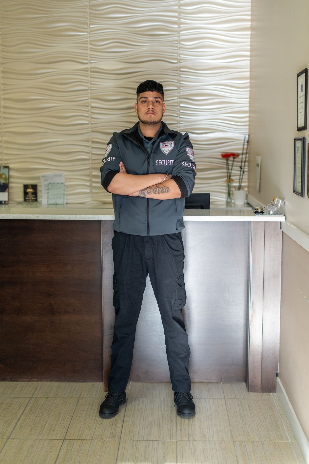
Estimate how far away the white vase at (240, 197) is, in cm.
393.0
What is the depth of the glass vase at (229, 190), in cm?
410.5
